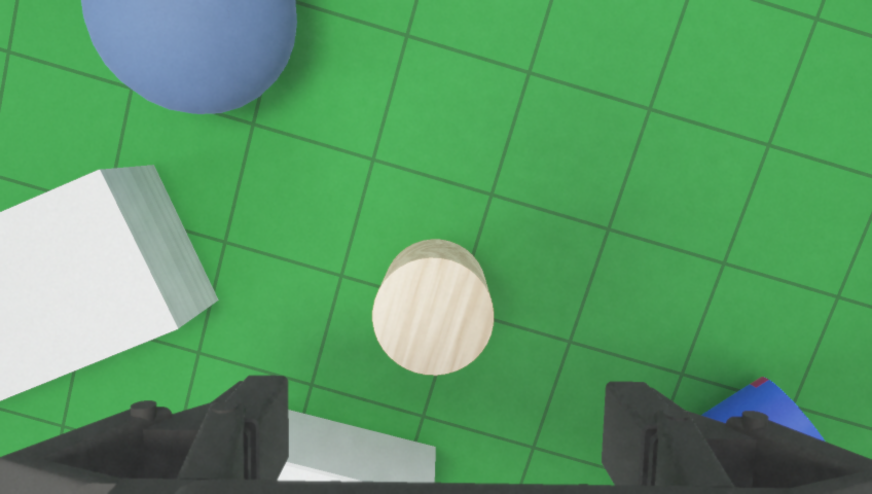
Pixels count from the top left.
Question: Quick one: fingertip distance to the cylinder?
Answer: 4.8 centimetres

Question: What advance is still needed to bring the fingertips level with the ball?
Answer: 2.6 centimetres

Question: Does the ball sit on the left-hand side of the gripper in this picture?
Answer: yes

Question: Alignment to the block @ (93, 275), two components please: lateral and vertical.
Answer: left by 10.4 centimetres and up by 2.6 centimetres

Question: For the fingertips to meet the spot at (634, 324), what sideways, vertical and forward/back shift is required?
Answer: right by 6.9 centimetres, up by 0.2 centimetres and forward by 7.9 centimetres

Question: Camera view: the spot at (694, 245) left or right of the gripper?
Answer: right

Question: Looking through the gripper camera, what's the vertical distance between the gripper's aim line and the spot at (694, 245)?
Answer: up by 3.1 centimetres

